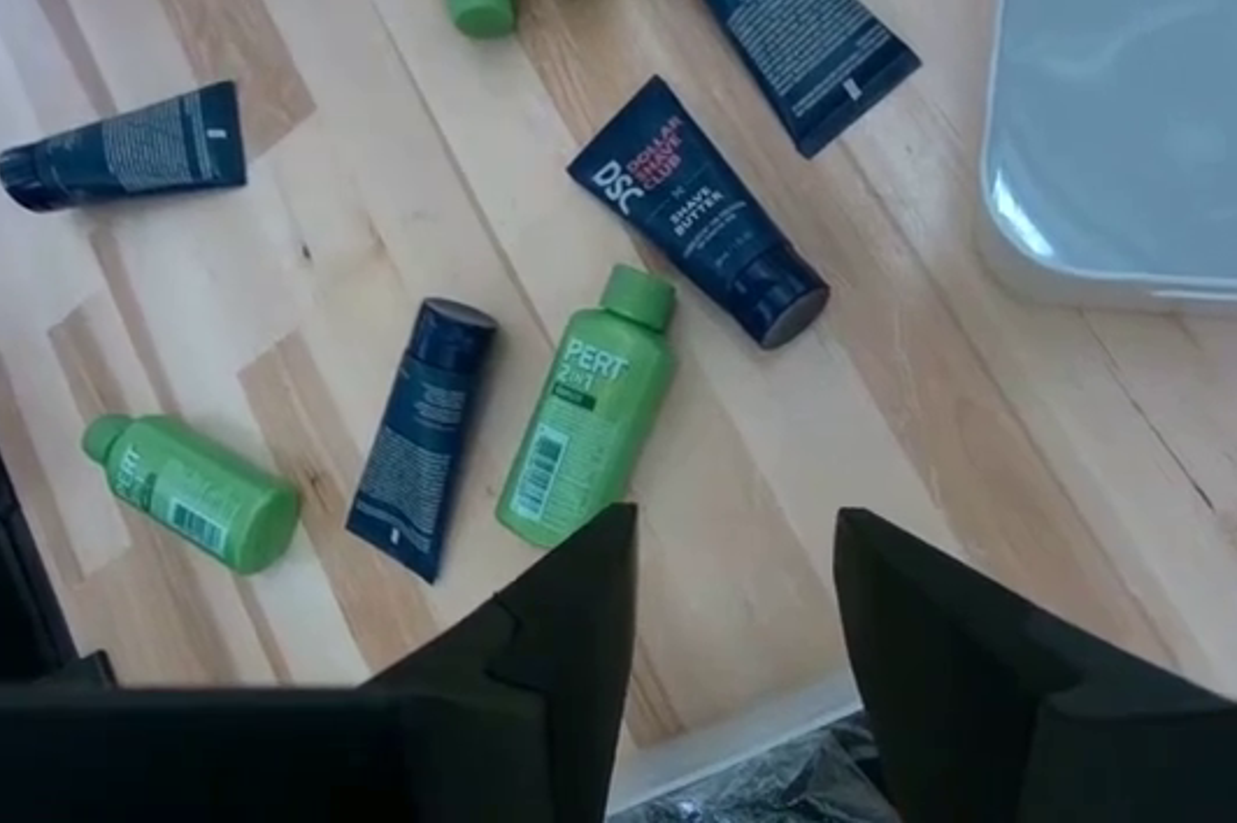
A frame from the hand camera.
Input: What gripper opening do I need for the green bottle at [610, 373]?
1) 1 cm
2) 2 cm
3) 4 cm
Output: 3) 4 cm
Input: Give me a length estimate for the green bottle at [610, 373].
1) 5 cm
2) 10 cm
Output: 2) 10 cm
Input: What's the actual width across the dark navy shave-butter tube at [410, 482]?
1) 2 cm
2) 3 cm
Output: 2) 3 cm
